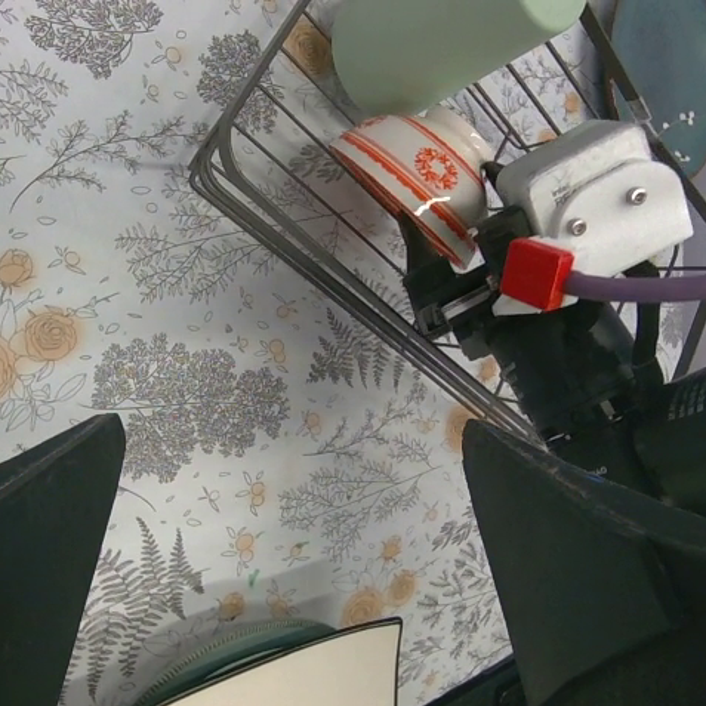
* **the rack seen at (264, 166) lateral side vs the fingertips:** left
* **the rack seen at (264, 166) along-axis offset from the gripper tips:** 25.4 centimeters
